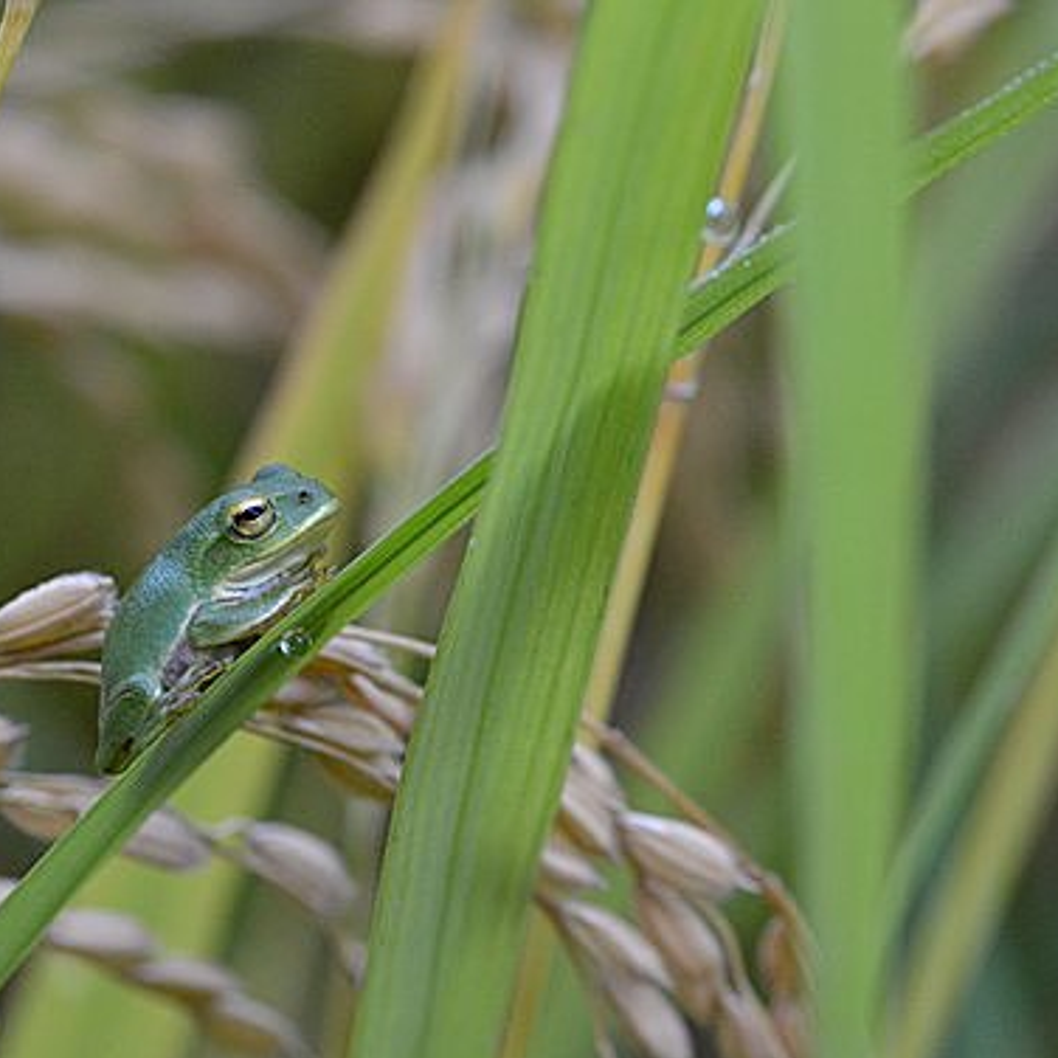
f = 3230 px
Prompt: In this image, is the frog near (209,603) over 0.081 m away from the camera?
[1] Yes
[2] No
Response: 1

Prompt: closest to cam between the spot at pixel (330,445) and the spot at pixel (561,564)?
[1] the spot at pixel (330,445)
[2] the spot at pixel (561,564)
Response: 2

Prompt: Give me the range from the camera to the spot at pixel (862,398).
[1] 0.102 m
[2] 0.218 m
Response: 1

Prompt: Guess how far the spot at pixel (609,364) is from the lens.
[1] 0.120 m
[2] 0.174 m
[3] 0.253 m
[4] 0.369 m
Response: 1

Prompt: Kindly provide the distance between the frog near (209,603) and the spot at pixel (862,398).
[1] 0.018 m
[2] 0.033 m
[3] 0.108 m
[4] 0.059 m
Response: 4

